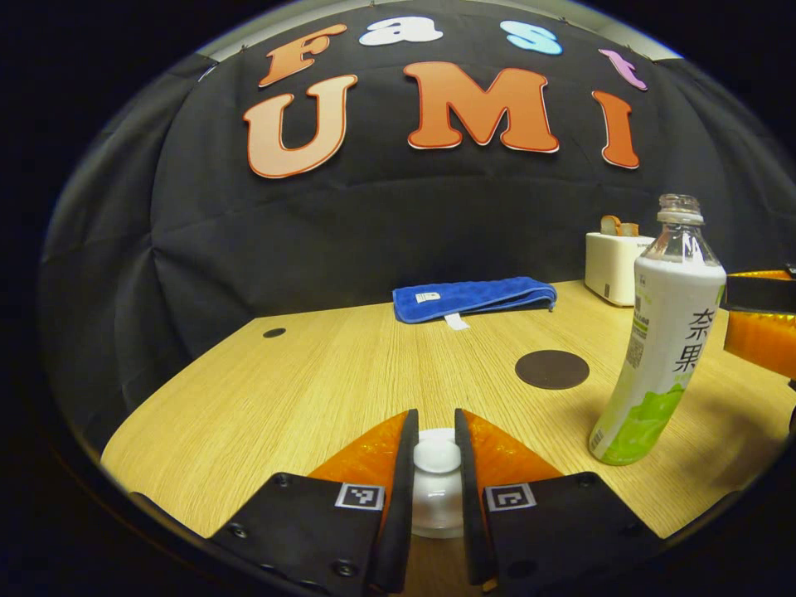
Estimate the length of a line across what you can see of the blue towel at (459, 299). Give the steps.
True size ≈ 36.1 cm
Edge pixels: (393, 306), (554, 290)
Size in the image = sqrt((554 - 393)^2 + (306 - 290)^2) = 162 px
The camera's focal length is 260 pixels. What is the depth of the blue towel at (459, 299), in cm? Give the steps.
Distance = focal length * true size / size in the image = 260 * 36.1 / 162 = 57.9 cm
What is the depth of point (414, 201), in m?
0.566
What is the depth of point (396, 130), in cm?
48.2
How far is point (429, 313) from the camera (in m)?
0.563
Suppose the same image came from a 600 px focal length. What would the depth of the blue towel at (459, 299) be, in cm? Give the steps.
Distance = focal length * true size / size in the image = 600 * 36.1 / 162 = 133.7 cm
